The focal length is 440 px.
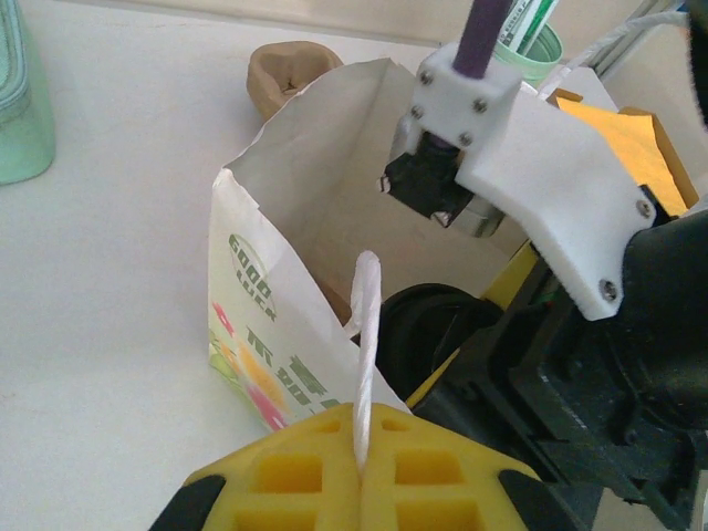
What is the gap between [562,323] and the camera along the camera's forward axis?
0.360ft

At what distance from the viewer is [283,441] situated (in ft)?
0.243

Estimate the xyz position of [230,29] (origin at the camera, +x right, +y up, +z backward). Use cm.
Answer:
(-16.4, 31.1, -57.0)

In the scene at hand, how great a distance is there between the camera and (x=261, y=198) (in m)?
0.206

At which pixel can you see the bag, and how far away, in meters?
(266, 321), 0.184 meters

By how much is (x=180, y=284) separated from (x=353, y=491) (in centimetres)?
36.9

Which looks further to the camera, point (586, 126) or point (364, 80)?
point (364, 80)

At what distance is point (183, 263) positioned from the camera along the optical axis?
404 millimetres

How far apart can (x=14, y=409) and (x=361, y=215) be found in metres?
0.289

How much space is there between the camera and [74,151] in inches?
16.61

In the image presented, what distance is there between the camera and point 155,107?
1.558ft

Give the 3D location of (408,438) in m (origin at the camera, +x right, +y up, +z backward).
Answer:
(0.009, -0.030, -0.075)

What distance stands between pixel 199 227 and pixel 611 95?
0.857m

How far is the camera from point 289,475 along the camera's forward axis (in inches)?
2.89

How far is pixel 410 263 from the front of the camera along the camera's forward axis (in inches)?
11.68

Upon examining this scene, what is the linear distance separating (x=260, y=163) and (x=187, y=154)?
31.8 centimetres

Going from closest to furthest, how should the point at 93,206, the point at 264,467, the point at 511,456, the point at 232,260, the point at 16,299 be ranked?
the point at 264,467 → the point at 511,456 → the point at 232,260 → the point at 16,299 → the point at 93,206

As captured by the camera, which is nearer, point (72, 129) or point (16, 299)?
point (16, 299)

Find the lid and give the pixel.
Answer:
(426, 326)
